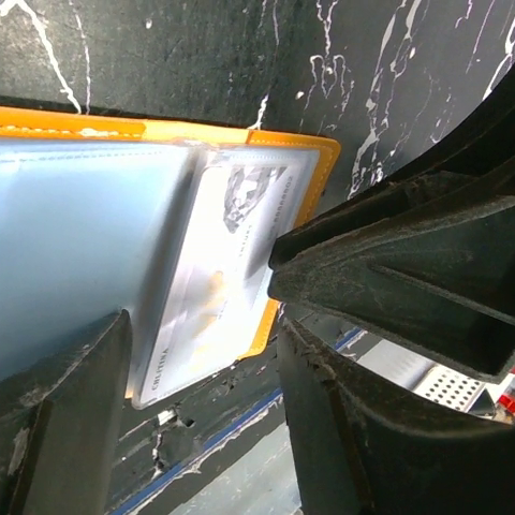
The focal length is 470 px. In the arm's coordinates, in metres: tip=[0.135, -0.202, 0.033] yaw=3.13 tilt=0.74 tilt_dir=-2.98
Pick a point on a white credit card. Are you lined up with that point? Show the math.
White credit card: at (254, 177)
Where the gripper would land if lowered straight down: (187, 306)
Offset right in the picture ≈ 0.032 m
Offset up in the picture ≈ 0.034 m
Picture right, in the arm's axes = (cos(yaw), sin(yaw)) = (cos(3.13), sin(3.13)) = (-1.000, 0.012)
Picture up, in the arm's axes = (-sin(yaw), cos(yaw)) = (-0.012, -1.000)
Move = offset right × picture right + offset up × picture up = 0.032 × (-1.000, 0.012) + 0.034 × (-0.012, -1.000) = (-0.032, -0.034) m
New position = tip + move = (0.135, -0.202) + (-0.032, -0.034) = (0.103, -0.236) m
Length of the move = √((-0.032)² + (-0.034)²) = 0.047 m
Lined up (within 0.02 m)? 0.047 ≥ 0.02, so no
